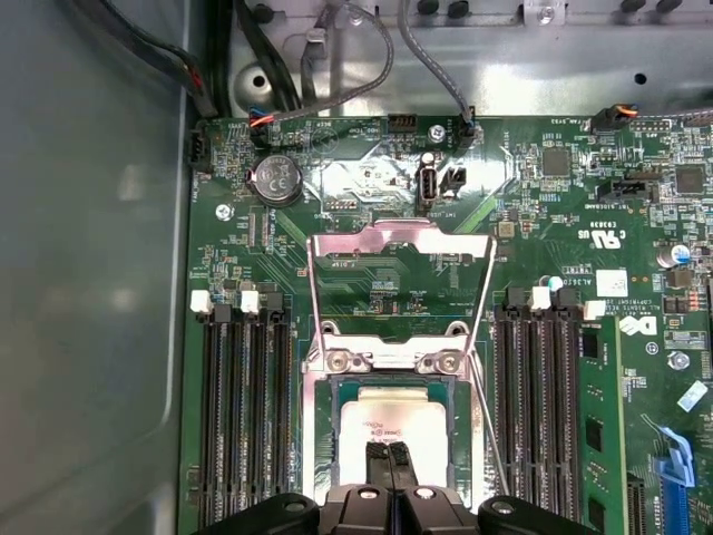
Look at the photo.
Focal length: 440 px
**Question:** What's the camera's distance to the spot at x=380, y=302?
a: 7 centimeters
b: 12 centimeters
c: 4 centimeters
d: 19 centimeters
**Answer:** d

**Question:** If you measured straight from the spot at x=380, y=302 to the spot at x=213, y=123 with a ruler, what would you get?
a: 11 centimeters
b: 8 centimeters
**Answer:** a

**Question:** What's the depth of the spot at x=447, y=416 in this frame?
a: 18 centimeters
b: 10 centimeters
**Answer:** a

